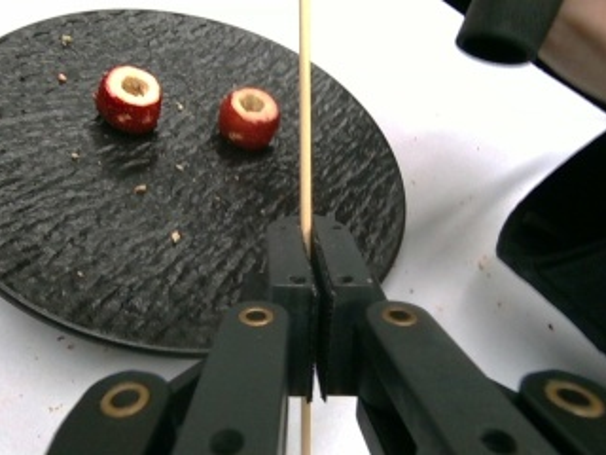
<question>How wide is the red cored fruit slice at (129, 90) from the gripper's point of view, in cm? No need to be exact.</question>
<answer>about 3 centimeters</answer>
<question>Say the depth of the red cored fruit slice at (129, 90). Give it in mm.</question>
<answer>about 195 millimeters</answer>
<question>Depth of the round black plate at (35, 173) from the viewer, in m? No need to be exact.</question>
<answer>about 0.16 meters</answer>
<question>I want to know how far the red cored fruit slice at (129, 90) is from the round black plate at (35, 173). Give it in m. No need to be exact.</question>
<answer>about 0.06 meters</answer>
